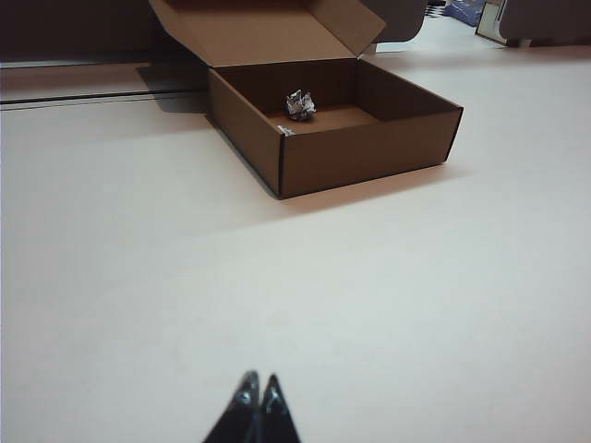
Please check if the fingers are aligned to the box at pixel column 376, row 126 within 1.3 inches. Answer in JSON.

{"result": false}

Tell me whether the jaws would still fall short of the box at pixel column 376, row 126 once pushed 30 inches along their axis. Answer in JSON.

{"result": false}

